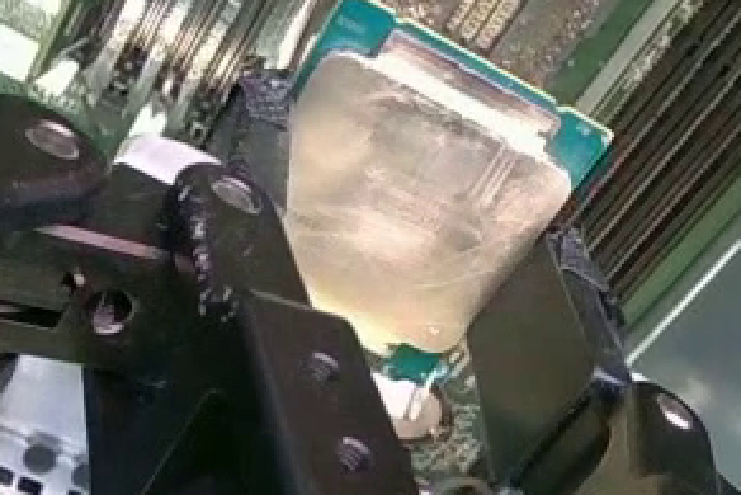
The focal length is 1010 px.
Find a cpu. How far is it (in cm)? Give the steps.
Position in the image: (427, 186)
Edges: (287, 127), (519, 254)
Apparent size = √((519 − 287)² + (254 − 127)²) = 264 px
Physical size ≈ 4.0 cm
Depth = focal length × physical size / apparent size = 1010 × 4.0 / 264 = 15.3 cm
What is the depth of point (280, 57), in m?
0.244
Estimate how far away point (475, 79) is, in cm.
13.9
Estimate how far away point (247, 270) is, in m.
0.100
